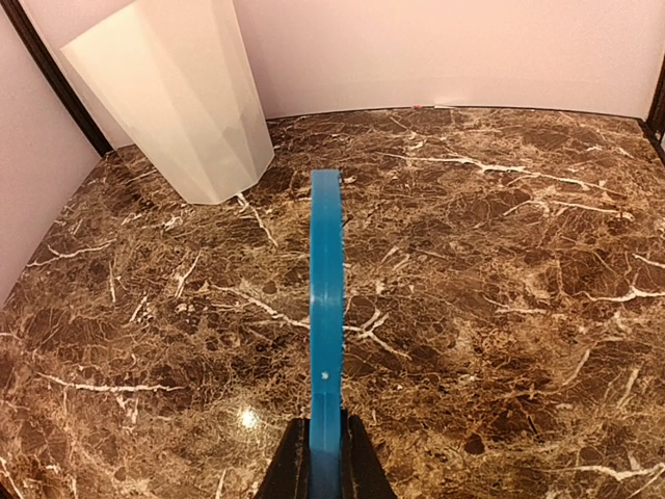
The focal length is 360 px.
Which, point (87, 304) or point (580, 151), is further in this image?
point (87, 304)

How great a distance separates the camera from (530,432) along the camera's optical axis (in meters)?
0.219

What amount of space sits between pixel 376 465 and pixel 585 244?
1.154 ft

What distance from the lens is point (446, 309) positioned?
1.002 ft

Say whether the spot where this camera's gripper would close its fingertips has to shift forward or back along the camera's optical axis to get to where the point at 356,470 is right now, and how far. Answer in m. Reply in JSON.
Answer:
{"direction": "back", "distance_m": 0.027}

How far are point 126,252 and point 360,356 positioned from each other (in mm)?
383

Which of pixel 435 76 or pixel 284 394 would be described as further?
pixel 435 76

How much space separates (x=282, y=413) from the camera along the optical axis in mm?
284

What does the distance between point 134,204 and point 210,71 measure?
313 millimetres

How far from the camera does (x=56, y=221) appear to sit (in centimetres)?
62.6

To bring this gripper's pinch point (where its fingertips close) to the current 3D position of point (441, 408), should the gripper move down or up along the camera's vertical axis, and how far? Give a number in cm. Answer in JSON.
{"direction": "down", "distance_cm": 7.3}

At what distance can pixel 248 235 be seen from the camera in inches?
16.84

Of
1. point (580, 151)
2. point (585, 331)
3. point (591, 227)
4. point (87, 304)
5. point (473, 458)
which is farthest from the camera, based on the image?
point (87, 304)

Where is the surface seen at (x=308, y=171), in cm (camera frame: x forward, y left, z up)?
(47.7, 2.0, 10.8)

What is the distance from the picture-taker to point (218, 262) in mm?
413

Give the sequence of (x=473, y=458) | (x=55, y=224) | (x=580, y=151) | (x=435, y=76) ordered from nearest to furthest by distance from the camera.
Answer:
1. (x=473, y=458)
2. (x=580, y=151)
3. (x=435, y=76)
4. (x=55, y=224)

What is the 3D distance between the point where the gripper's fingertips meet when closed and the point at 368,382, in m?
0.202

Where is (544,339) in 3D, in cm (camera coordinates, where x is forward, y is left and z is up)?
(26.0, -19.1, -7.7)

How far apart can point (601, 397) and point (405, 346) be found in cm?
18.0

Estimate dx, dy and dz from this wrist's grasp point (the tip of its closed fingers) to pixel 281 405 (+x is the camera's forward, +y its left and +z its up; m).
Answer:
(0.194, 0.036, -0.083)

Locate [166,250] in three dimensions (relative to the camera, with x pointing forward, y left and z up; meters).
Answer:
(0.455, 0.213, 0.000)

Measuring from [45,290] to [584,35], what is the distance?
95.5 cm

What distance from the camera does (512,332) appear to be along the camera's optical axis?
0.274 m

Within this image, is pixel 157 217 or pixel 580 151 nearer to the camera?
pixel 580 151

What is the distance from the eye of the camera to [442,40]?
1.445 ft

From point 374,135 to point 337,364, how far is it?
456 mm

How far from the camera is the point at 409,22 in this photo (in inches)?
17.00
